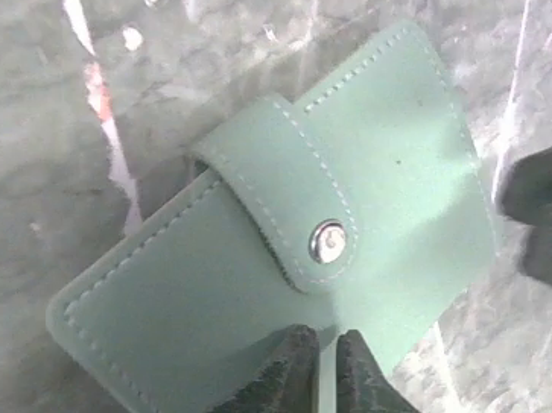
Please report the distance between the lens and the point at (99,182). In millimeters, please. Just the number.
134
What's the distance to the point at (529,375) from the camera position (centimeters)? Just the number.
23.5
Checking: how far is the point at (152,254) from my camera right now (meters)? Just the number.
0.127
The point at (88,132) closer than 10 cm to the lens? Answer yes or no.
No.
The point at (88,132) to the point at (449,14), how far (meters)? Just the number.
0.101
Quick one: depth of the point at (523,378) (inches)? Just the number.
9.2
